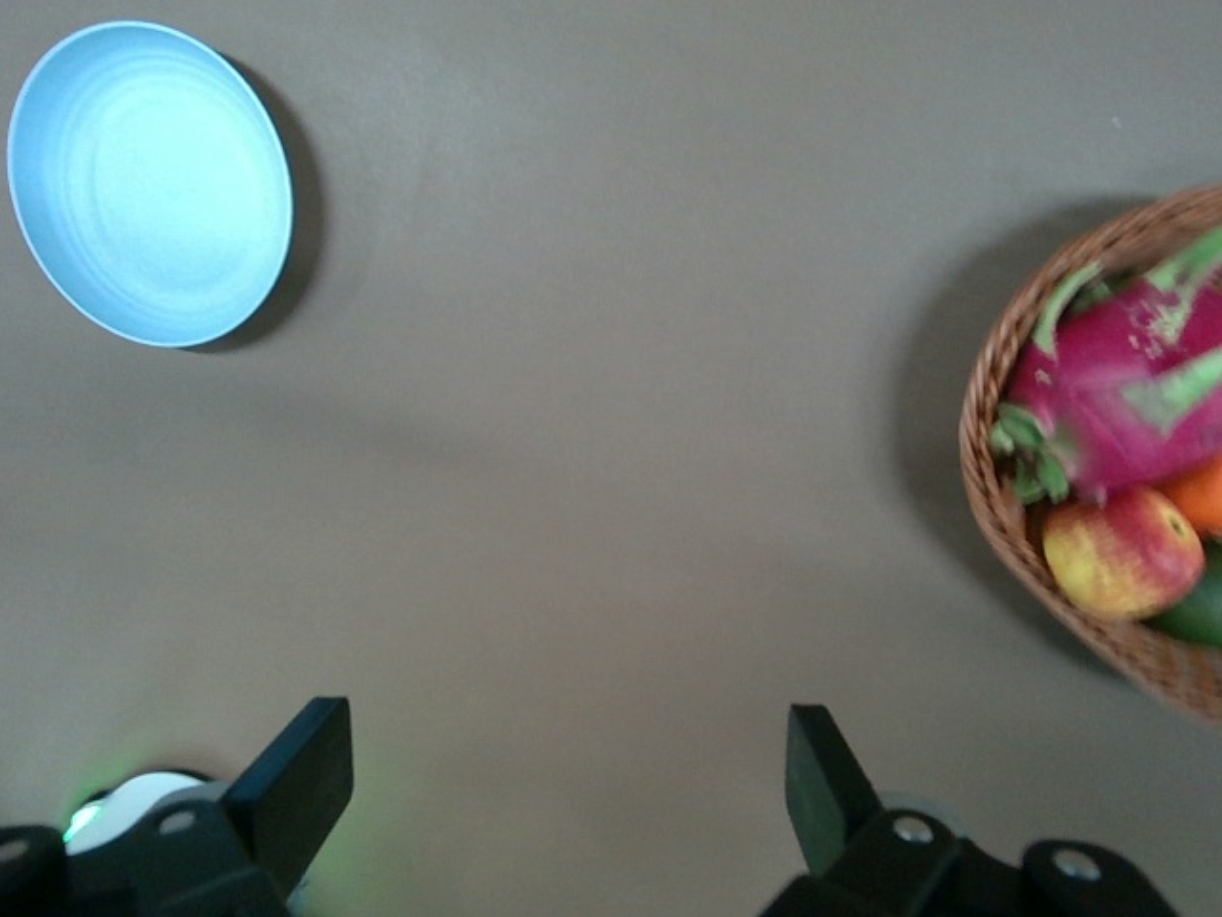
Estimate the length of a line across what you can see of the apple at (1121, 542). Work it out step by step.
Real size ~ 6.6 cm
Edges: (1112, 499), (1137, 619)
Apparent size = sqrt((1137 - 1112)**2 + (619 - 499)**2) = 123 px
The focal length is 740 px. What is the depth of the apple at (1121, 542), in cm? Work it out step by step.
Distance = focal length * real size / apparent size = 740 * 6.6 / 123 = 39.7 cm
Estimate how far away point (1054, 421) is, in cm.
36.9
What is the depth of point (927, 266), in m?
0.448
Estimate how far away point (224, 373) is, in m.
0.526
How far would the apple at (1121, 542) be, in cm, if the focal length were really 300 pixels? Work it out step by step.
Distance = focal length * real size / apparent size = 300 * 6.6 / 123 = 16.1 cm
